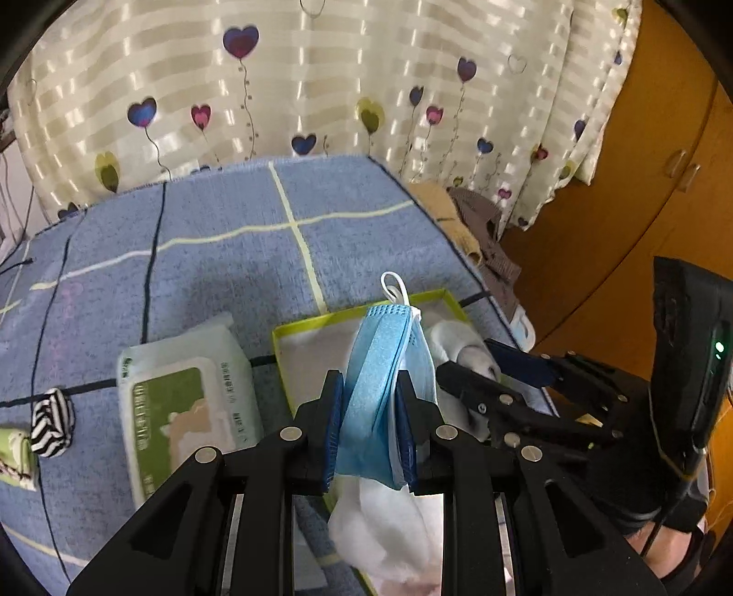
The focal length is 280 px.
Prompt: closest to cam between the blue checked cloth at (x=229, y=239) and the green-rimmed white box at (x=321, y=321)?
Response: green-rimmed white box

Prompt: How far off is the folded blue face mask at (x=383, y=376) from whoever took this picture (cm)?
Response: 11.3

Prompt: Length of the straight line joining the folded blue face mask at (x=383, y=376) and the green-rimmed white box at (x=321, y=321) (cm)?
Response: 10.0

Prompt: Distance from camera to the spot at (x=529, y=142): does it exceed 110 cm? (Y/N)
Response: N.

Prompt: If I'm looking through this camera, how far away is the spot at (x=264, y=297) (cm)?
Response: 23.9

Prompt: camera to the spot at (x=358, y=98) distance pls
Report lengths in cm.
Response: 41.9

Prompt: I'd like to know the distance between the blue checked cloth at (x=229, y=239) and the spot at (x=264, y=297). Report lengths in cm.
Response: 9.3

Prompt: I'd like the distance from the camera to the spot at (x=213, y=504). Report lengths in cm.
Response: 5.0

